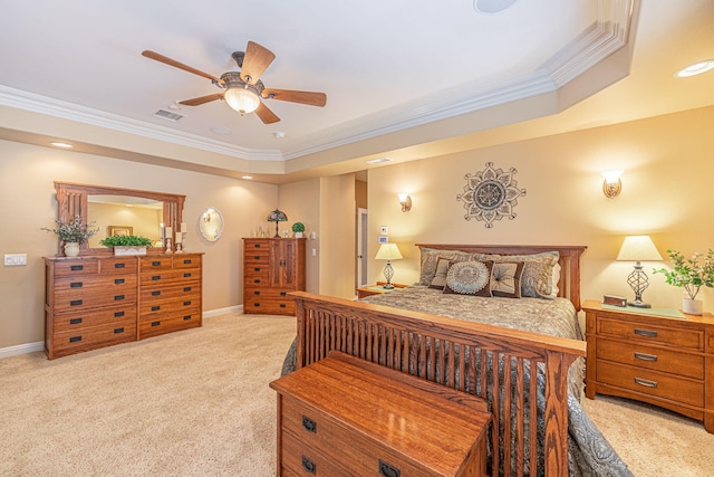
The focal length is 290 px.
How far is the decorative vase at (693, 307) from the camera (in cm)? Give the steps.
Edges: (682, 306), (703, 306)
Real size ≈ 16.7 cm
Apparent size = 703 - 682 = 21 px
Depth = focal length * real size / apparent size = 290 * 16.7 / 21 = 230.6 cm
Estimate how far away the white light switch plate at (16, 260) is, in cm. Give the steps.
Edges: (3, 260), (27, 259)
Real size ≈ 27.0 cm
Apparent size = sqrt((27 - 3)^2 + (260 - 259)^2) = 24 px
Depth = focal length * real size / apparent size = 290 * 27.0 / 24 = 326.2 cm
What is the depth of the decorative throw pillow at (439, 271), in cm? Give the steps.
Edges: (446, 258), (436, 288)
Real size ≈ 37.3 cm
Apparent size = sqrt((446 - 436)^2 + (288 - 258)^2) = 32 px
Depth = focal length * real size / apparent size = 290 * 37.3 / 32 = 338.0 cm
